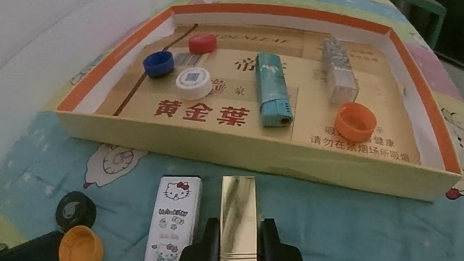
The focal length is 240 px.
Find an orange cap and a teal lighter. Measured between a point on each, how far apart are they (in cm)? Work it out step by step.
Orange cap: pixel (358, 120), depth ≈ 16.5 cm
Teal lighter: pixel (271, 89), depth ≈ 17.5 cm
Offset across the image ≈ 6.8 cm
Depth offset = 17.5 − 16.5 = 1.0 cm
Straight-line distance = √(offset across the image² + depth offset²) = √(6.8² + 1.0²) = 6.9 cm
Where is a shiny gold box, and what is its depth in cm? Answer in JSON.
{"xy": [238, 207], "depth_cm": 11.9}
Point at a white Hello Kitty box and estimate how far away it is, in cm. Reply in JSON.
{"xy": [173, 224], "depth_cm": 12.2}
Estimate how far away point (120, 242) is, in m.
0.125
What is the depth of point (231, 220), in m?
0.115
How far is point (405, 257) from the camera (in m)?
0.111
